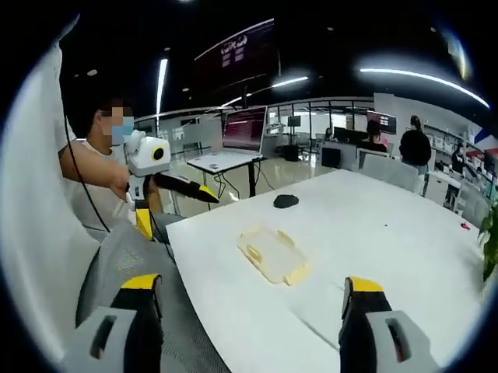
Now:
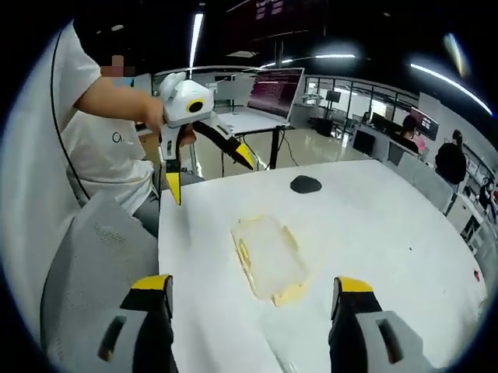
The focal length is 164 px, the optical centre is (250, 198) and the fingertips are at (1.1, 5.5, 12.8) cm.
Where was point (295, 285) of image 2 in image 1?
[299, 267]
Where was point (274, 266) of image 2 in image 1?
[278, 259]
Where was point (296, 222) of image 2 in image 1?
[286, 228]
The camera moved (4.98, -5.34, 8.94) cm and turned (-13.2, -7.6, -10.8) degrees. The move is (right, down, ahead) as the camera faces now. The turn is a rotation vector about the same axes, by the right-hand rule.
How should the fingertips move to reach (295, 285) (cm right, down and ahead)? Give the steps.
Same point in image 1: (299, 267)
Lens distortion: noticeable, but triangulation still works here
Without the rotation = (299, 267) rotated by (13.2, 7.6, 10.8) degrees = (309, 237)
Shift in y = 237 - 285 = -48 px
Pixels from centre = 237 - 198 = 39 px
Depth = (focal length × move down - pixels from centre × move ahead) / shift = (164 × (-5.34) - 39 × 8.94) / (-48) = (-875.76 - 348.66) / (-48) = -1224.42 / (-48) = 25.5 cm
Right of the camera ≈ 8.0 cm
Down from the camera ≈ 15.5 cm
Offset = (right, down, depth) - fingertips = (8.0, 15.5, 25.5) - (1.1, 5.5, 12.8) = (6.9, 10.0, 12.7) cm
Would closing now pinch that exact spot? no
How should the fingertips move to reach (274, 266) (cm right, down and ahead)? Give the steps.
Same point in image 1: (278, 259)
Lens distortion: small
Without the rotation = (278, 259) rotated by (13.2, 7.6, 10.8) degrees = (290, 226)
Shift in y = 226 - 266 = -40 px
Pixels from centre = 226 - 198 = 28 px
Depth = (focal length × move down - pixels from centre × move ahead) / shift = (164 × (-5.34) - 28 × 8.94) / (-40) = (-875.76 - 250.32) / (-40) = -1126.08 / (-40) = 28.2 cm
Right of the camera ≈ 4.4 cm
Down from the camera ≈ 12.7 cm
Offset = (right, down, depth) - fingertips = (4.4, 12.7, 28.2) - (1.1, 5.5, 12.8) = (3.3, 7.2, 15.4) cm
Would closing now pinch that exact spot? no
